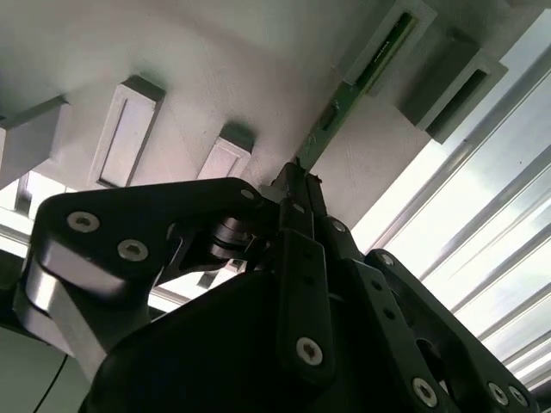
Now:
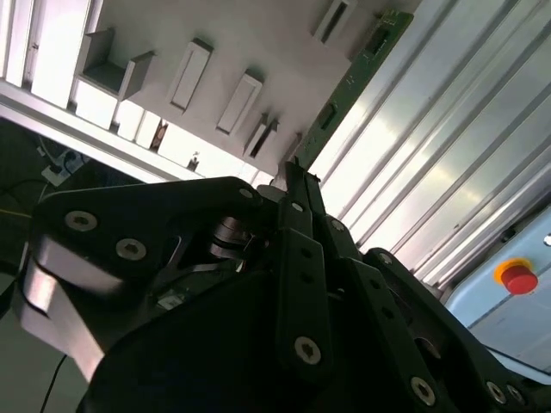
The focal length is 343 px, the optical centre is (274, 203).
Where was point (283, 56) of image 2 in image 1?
[286, 105]
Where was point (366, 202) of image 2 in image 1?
hidden
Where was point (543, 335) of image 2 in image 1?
out of view
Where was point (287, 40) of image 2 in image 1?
[292, 77]
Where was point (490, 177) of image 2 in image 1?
out of view
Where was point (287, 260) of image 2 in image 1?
on the gripper
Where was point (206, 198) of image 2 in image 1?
on the gripper
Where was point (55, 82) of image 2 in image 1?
out of view
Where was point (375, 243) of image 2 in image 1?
hidden
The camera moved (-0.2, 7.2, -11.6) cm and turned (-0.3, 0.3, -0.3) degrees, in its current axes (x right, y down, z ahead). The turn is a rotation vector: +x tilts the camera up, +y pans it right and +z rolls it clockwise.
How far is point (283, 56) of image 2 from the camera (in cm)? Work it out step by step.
In image 1: (286, 105)
Lens distortion: small
With the camera's turn undone = (286, 105) rotated by (0.3, -0.3, 0.3) degrees = (285, 103)
Parallax in y = 103 - 56 = 47 px
Pixels from centre = 103 - 203 = -100 px
Depth = (focal length * move down - pixels from centre * move ahead) / parallax = (343 * 7.2 - (-100) * (-11.6)) / 47 = (2469.6 - 1160) / 47 = 1309.6 / 47 = 27.9 cm
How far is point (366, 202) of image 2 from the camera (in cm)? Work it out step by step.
In image 1: hidden, so can't triangulate
Estimated depth ≈ 35.4 cm
